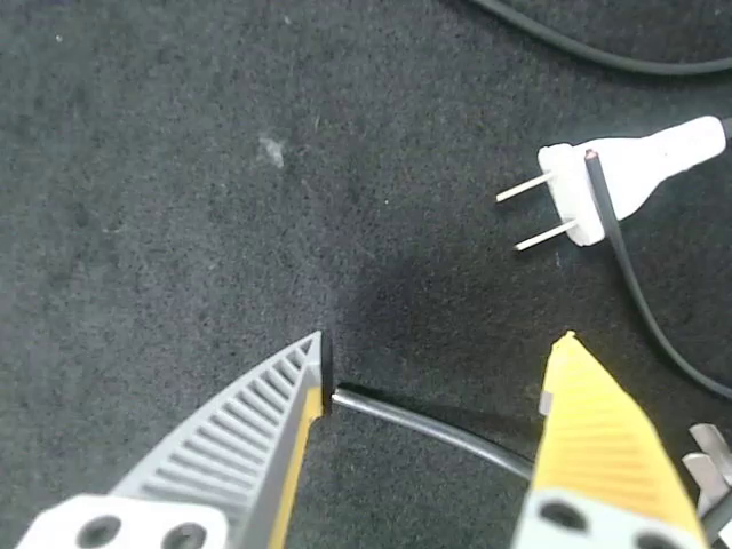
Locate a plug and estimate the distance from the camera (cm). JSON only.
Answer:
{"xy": [633, 165], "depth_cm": 11.6}

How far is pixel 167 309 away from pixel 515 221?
93 mm

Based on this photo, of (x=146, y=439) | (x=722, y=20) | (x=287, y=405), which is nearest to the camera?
(x=287, y=405)

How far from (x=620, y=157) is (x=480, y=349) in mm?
56

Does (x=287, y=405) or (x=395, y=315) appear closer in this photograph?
(x=287, y=405)

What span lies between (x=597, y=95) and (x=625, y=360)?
6.7cm

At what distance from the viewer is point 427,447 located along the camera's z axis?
0.465 feet

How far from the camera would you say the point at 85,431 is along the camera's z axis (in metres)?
0.15

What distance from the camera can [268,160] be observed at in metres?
0.13

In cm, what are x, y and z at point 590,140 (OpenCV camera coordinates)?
(5.7, -3.1, 12.5)

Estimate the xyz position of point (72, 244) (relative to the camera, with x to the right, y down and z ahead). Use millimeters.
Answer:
(-73, -6, 136)

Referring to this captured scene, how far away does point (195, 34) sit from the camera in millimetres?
125

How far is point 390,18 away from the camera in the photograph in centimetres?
12.2

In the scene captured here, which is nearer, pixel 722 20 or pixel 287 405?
pixel 287 405

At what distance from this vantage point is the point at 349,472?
0.14 metres

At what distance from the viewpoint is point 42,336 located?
0.462 feet

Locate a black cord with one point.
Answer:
[423,420]

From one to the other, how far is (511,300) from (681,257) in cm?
4.2

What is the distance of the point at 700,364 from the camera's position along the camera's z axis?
134mm
